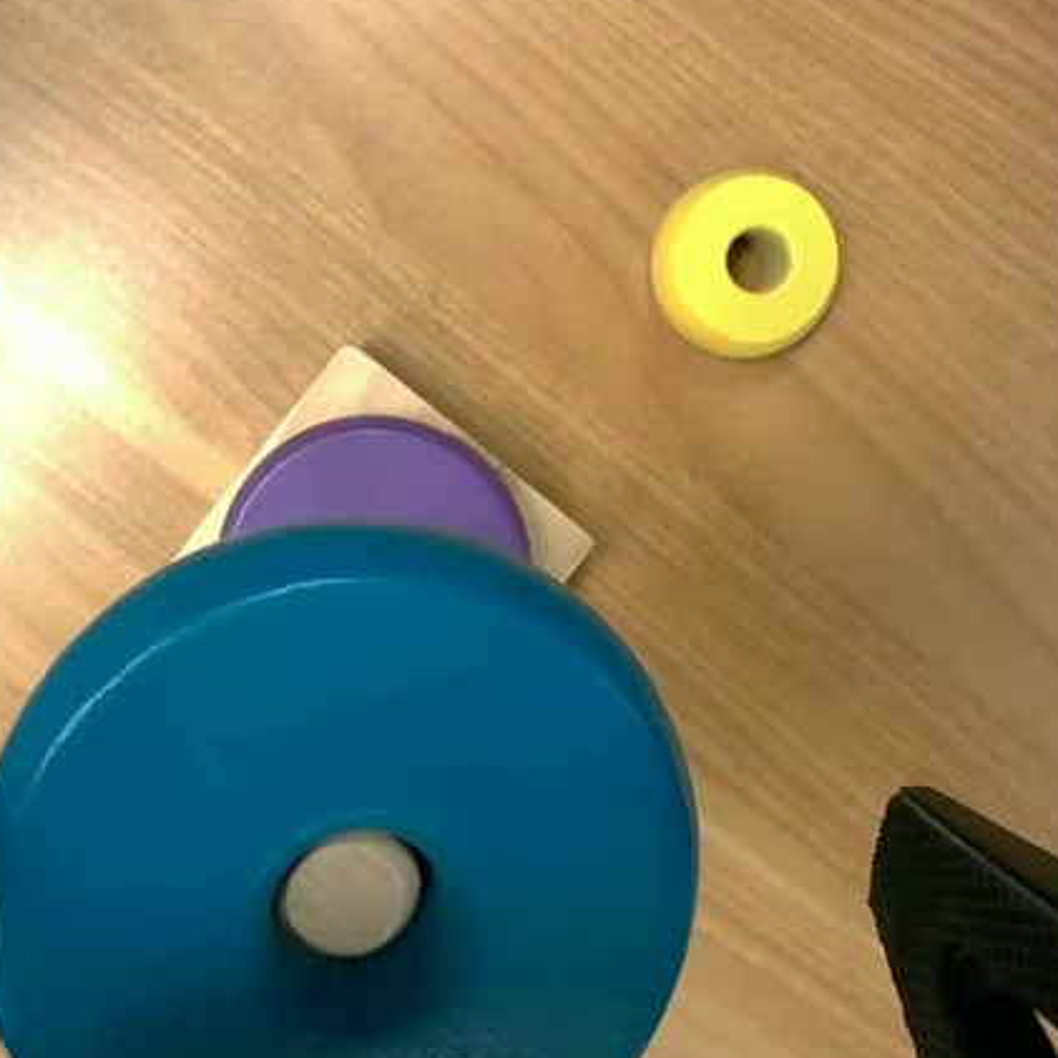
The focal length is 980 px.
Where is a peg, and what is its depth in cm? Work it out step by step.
Pixel: (353, 895)
Edges: (303, 943), (401, 846)
Apparent size = sqrt((401 - 303)^2 + (943 - 846)^2) = 138 px
True size: about 1.2 cm
Distance from the camera = focal length * true size / apparent size = 980 * 1.2 / 138 = 8.5 cm
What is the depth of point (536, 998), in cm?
8.8
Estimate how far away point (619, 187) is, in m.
0.267
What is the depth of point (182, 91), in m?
0.261
